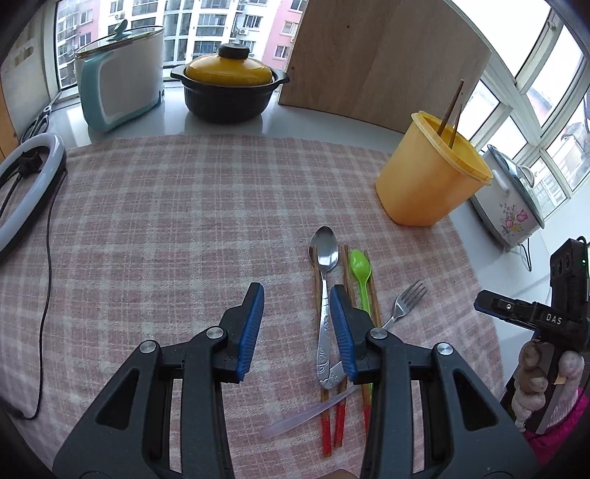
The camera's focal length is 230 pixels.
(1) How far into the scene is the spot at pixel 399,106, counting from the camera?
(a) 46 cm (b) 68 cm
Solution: (a) 46 cm
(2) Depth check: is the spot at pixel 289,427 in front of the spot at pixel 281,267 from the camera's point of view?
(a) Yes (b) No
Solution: (a) Yes
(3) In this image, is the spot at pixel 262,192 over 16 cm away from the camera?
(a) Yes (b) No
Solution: (a) Yes
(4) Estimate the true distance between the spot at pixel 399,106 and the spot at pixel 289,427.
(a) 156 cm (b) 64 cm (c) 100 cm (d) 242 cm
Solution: (b) 64 cm
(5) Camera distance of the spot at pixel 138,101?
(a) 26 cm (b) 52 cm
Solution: (a) 26 cm
